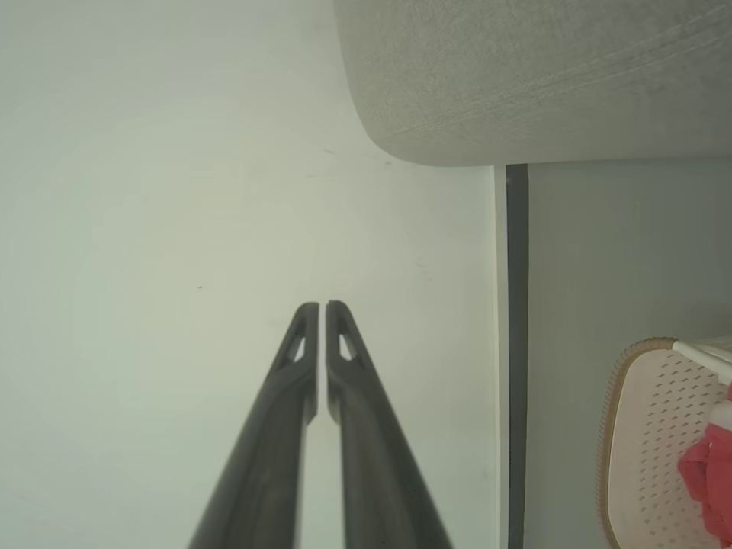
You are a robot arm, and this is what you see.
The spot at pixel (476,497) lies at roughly 81.8 centimetres from the camera.
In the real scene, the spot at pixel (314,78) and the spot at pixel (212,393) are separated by 54.9 centimetres, point to point.
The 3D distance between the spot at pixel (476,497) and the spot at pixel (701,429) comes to 53.2 centimetres.
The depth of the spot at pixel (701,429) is 41.9 centimetres.
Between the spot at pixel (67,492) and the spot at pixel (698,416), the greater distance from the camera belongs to the spot at pixel (67,492).
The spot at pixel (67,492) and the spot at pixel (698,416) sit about 96.6 centimetres from each other.
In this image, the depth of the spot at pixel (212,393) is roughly 63.2 centimetres.
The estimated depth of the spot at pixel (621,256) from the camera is 51.1 centimetres.
